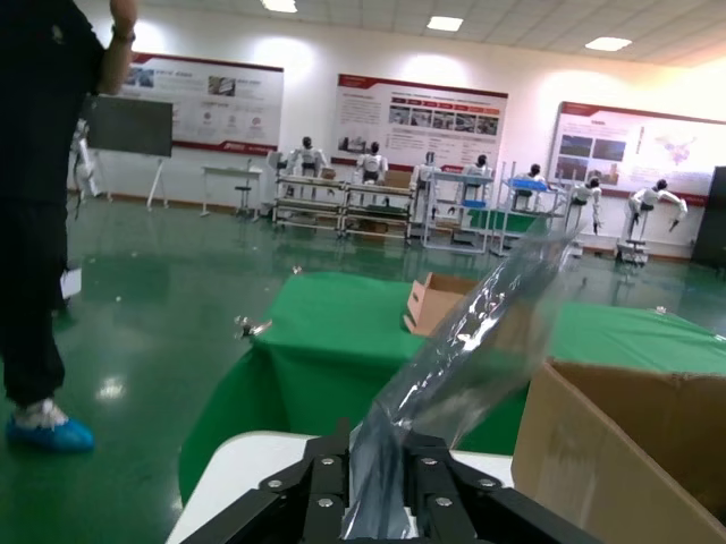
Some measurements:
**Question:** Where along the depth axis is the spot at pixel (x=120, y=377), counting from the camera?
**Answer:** About 79.9 in.

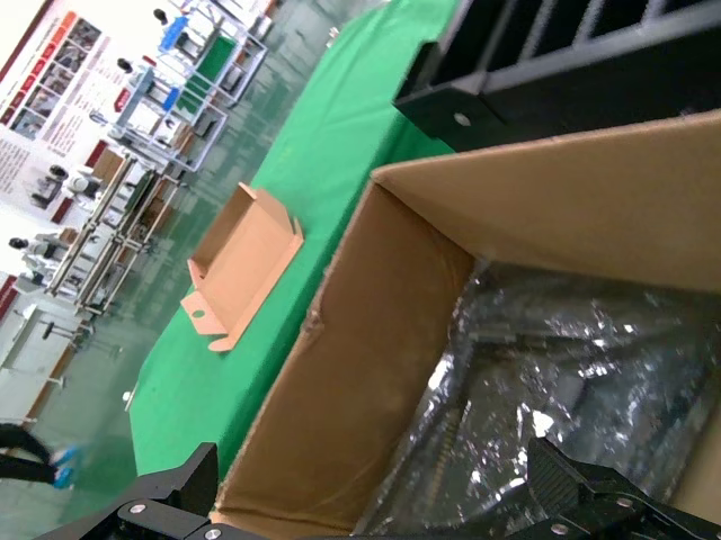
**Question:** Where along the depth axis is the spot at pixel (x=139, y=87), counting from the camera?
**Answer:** About 243.1 in.

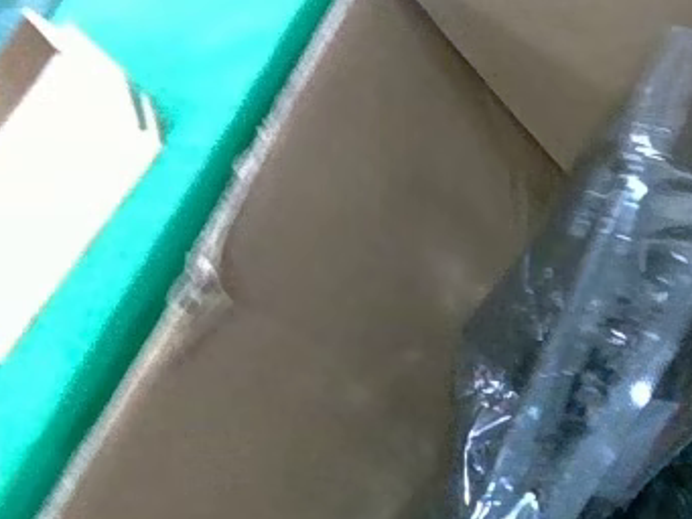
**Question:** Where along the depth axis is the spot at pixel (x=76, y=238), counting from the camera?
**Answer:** About 28.9 in.

